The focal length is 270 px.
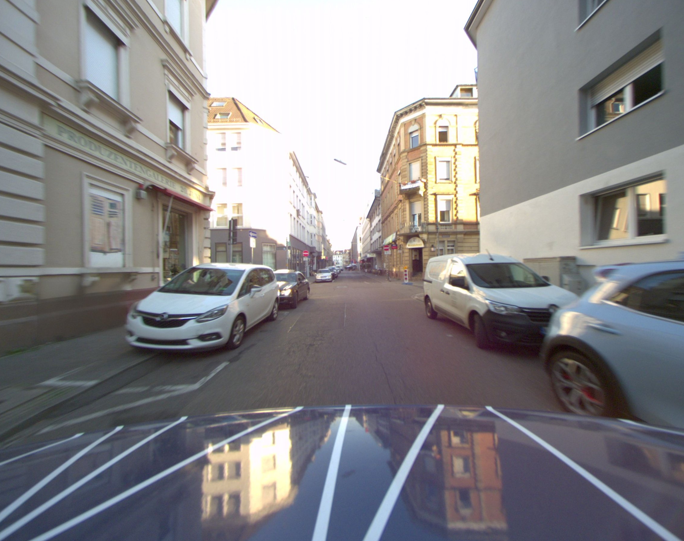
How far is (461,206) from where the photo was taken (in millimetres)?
24880

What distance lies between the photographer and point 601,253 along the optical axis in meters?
6.03

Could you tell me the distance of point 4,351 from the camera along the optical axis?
465 cm

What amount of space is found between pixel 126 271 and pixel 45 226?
2170 millimetres

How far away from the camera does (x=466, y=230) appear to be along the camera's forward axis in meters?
25.1

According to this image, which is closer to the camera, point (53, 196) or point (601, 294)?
point (601, 294)

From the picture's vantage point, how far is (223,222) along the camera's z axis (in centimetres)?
2579

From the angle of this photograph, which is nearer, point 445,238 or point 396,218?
point 445,238

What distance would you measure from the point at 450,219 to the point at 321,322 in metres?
21.0

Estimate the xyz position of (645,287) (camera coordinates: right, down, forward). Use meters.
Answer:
(2.49, 0.14, 2.17)

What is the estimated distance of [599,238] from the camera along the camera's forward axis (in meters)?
6.49

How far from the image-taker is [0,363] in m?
4.57

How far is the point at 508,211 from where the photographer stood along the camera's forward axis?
9500mm

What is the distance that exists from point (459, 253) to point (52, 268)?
83.9 ft

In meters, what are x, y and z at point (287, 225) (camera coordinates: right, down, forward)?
(-5.64, -4.63, 28.59)

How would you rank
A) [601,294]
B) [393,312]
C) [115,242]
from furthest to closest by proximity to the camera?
[393,312] > [115,242] > [601,294]

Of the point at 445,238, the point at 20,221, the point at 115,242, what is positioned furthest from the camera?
the point at 445,238

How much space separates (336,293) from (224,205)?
16004 mm

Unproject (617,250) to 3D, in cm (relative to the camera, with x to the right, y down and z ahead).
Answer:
(621, -45, 598)

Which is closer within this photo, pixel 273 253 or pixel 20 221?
pixel 20 221

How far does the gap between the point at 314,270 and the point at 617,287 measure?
2234 inches

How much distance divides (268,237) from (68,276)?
20.7 metres

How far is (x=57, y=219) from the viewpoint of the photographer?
5819 mm
